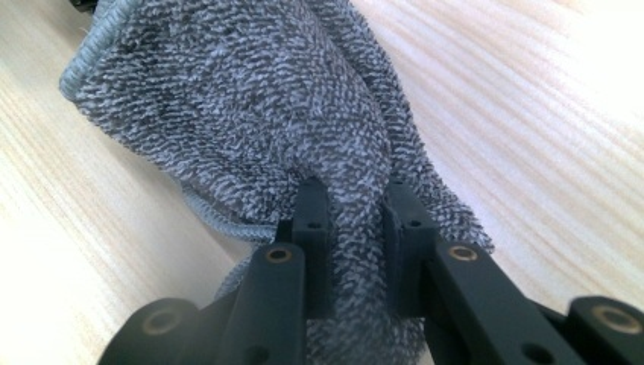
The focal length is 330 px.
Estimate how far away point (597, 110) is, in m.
0.134
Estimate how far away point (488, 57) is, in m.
0.140
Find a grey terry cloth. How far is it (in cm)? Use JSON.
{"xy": [242, 88], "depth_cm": 9.3}
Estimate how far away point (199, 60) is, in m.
0.092
